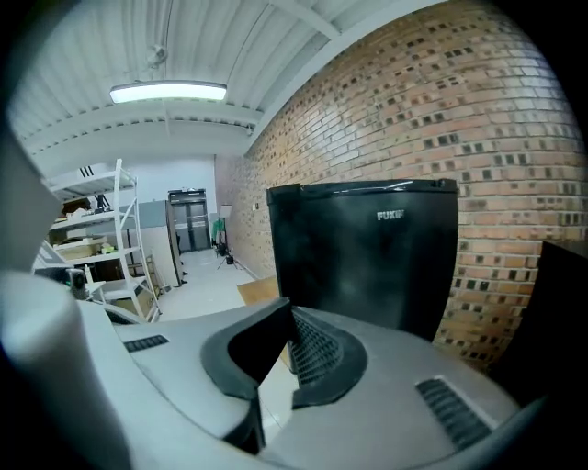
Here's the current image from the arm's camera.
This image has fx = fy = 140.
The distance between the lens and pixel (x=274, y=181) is 164 cm.
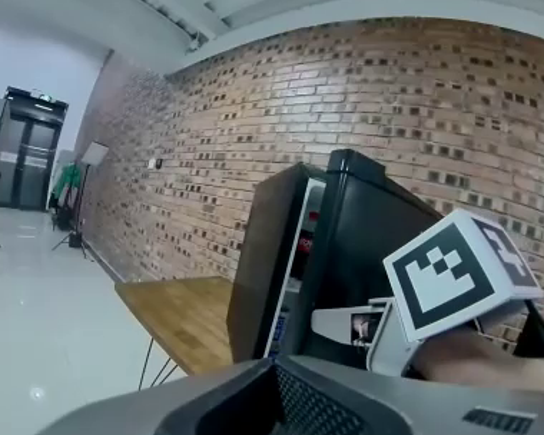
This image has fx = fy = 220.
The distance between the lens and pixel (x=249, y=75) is 144 cm.
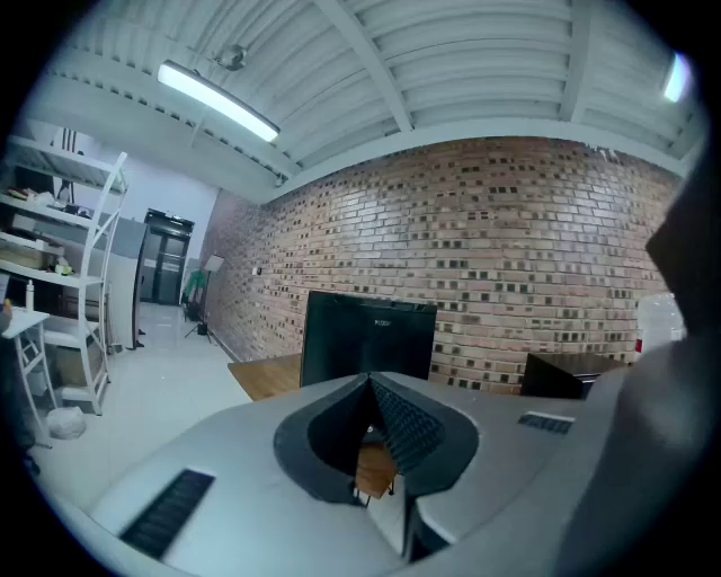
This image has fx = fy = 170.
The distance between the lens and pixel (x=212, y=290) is 317 cm.
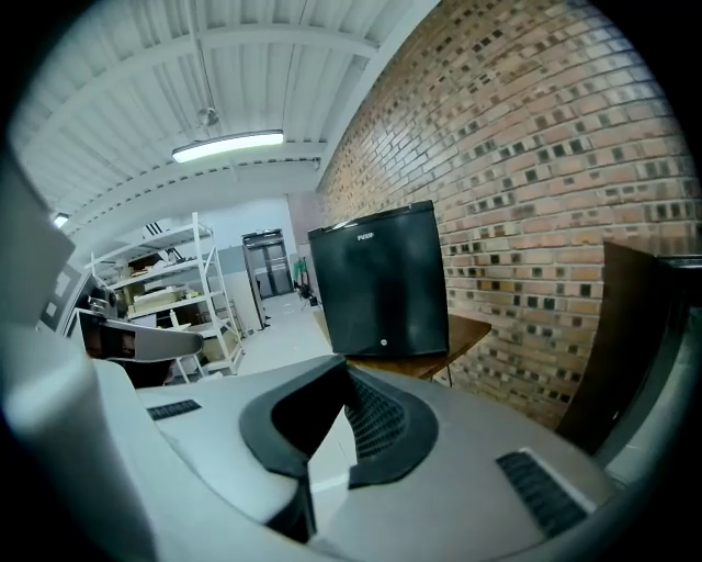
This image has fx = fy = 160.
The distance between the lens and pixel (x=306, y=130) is 181 cm.
